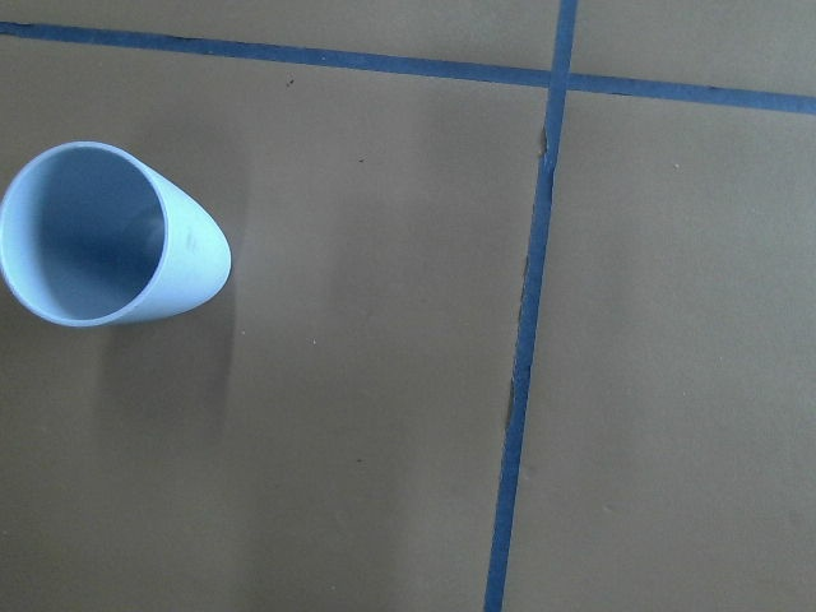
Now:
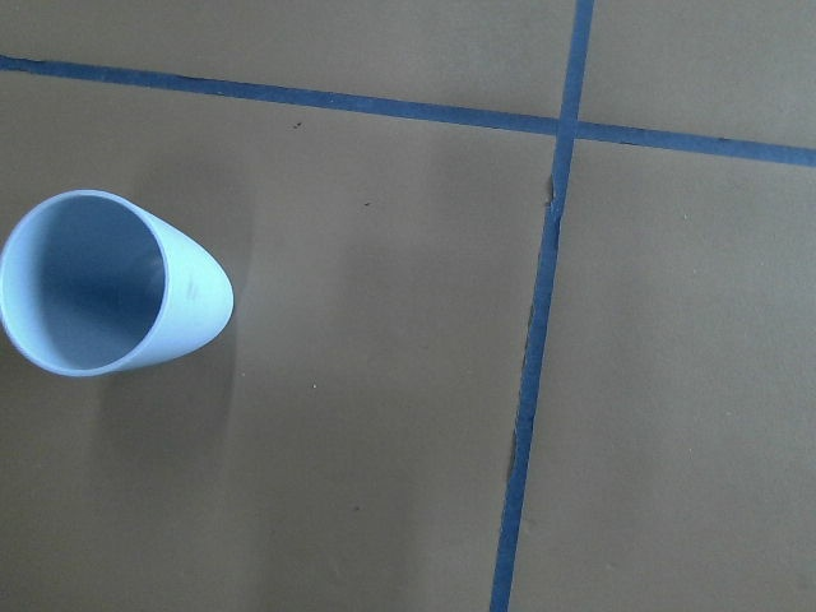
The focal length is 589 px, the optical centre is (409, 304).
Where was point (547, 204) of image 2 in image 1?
[540, 156]
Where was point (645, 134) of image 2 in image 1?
[636, 84]
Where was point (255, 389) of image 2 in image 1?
[255, 347]
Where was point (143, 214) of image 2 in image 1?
[142, 167]
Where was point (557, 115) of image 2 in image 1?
[549, 67]
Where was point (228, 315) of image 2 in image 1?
[227, 274]
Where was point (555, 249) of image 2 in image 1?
[549, 201]
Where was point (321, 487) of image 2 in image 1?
[324, 441]
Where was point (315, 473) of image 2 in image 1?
[317, 427]
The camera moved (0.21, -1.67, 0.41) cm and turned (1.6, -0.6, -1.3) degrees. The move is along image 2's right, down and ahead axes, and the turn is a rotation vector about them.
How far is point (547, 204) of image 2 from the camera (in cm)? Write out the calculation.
Match in image 1: (540, 156)
Lens distortion: small
With the camera's turn undone = (540, 156) rotated by (-1.6, 0.6, 1.3) degrees = (549, 176)
Shift in y = 176 - 204 = -28 px
Pixels from centre = 176 - 304 = -128 px
Depth = (focal length * move down - pixels from centre * move ahead) / shift = (589 * (-1.67) - (-128) * 0.41) / (-28) = (-983.63 - (-52.48)) / (-28) = -931.15 / (-28) = 33.3 cm
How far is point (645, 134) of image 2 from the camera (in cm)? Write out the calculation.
Match in image 1: (636, 84)
Lens distortion: small
With the camera's turn undone = (636, 84) rotated by (-1.6, 0.6, 1.3) degrees = (646, 107)
Shift in y = 107 - 134 = -27 px
Pixels from centre = 107 - 304 = -197 px
Depth = (focal length * move down - pixels from centre * move ahead) / shift = (589 * (-1.67) - (-197) * 0.41) / (-27) = (-983.63 - (-80.77)) / (-27) = -902.86 / (-27) = 33.4 cm
